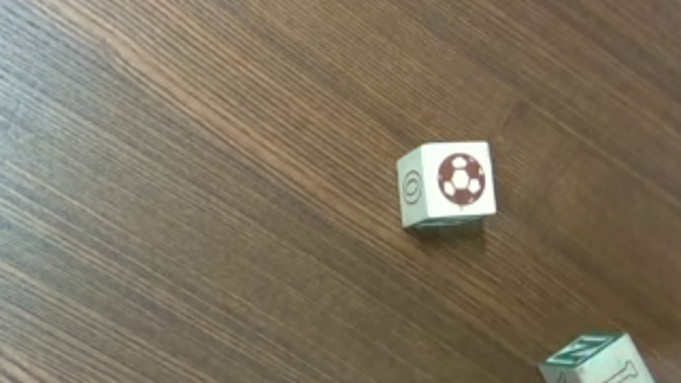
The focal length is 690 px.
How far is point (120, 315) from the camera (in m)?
0.281
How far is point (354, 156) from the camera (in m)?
0.303
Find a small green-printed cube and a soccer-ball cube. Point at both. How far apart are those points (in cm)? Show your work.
Small green-printed cube: at (599, 377), depth ~ 28.5 cm
Soccer-ball cube: at (447, 188), depth ~ 27.7 cm
Gap across the image ~ 10.1 cm
Depth gap = 28.5 - 27.7 = 0.8 cm
Distance = sqrt(gap across the image**2 + depth gap**2) = sqrt(10.1**2 + 0.8**2) = 10.1 cm
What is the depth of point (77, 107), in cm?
28.3
